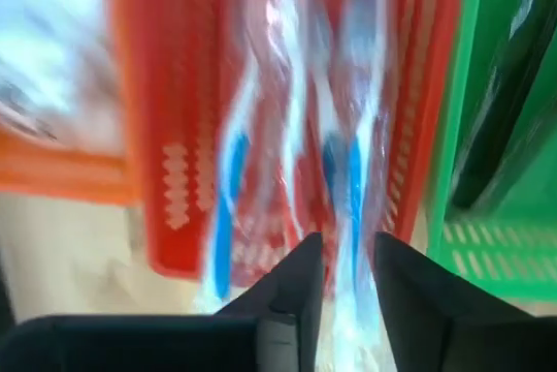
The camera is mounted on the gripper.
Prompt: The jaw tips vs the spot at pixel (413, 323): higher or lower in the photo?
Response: higher

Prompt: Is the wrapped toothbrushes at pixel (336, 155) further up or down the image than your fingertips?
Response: up

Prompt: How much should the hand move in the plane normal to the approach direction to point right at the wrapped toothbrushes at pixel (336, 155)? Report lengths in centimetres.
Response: left by 0.4cm / up by 2.1cm

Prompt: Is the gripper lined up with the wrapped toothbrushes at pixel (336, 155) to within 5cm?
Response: yes

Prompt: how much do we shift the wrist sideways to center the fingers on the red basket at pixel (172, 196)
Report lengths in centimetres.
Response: left by 7.8cm

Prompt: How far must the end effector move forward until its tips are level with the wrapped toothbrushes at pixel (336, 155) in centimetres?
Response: 4.0cm

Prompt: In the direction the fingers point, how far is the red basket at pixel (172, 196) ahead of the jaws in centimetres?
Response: 4.4cm

